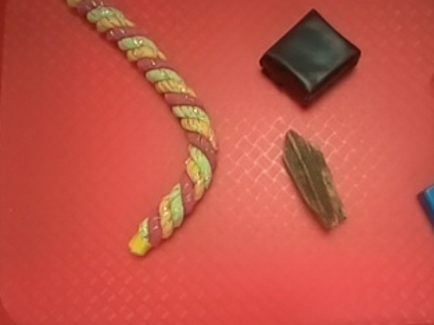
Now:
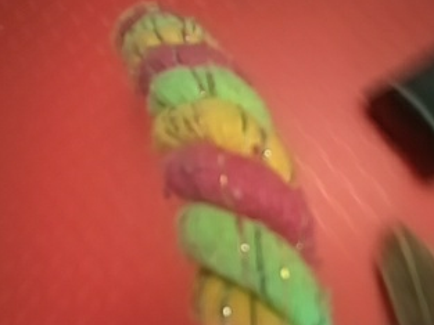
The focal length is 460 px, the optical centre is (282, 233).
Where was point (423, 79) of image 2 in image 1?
[282, 46]
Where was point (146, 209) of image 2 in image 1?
[149, 146]
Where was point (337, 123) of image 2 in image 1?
[248, 83]
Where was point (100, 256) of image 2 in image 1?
[127, 175]
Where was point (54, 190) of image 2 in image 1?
[97, 143]
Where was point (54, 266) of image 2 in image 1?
[102, 184]
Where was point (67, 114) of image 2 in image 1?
[98, 101]
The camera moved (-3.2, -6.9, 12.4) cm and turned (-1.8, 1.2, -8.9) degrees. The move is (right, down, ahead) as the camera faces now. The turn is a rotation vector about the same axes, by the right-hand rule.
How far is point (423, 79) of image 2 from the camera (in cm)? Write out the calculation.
In image 1: (282, 46)
Lens distortion: small
With the camera's turn undone = (282, 46) rotated by (1.8, -1.2, 8.9) degrees = (303, 31)
Shift in x = 303 - 423 = -120 px
Pixels from centre = 303 - 282 = 21 px
Depth = (focal length * move right - pixels from centre * move ahead) / shift = (460 * (-3.2) - 21 * 12.4) / (-120) = (-1472 - 260.4) / (-120) = -1732.4 / (-120) = 14.4 cm
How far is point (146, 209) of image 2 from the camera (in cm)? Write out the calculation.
In image 1: (149, 146)
Lens distortion: small
With the camera's turn undone = (149, 146) rotated by (1.8, -1.2, 8.9) degrees = (154, 110)
Shift in y = 110 - 209 = -99 px
Pixels from centre = 110 - 233 = -123 px
Depth = (focal length * move down - pixels from centre * move ahead) / shift = (460 * (-6.9) - (-123) * 12.4) / (-99) = (-3174 - (-1525.2)) / (-99) = -1648.8 / (-99) = 16.7 cm
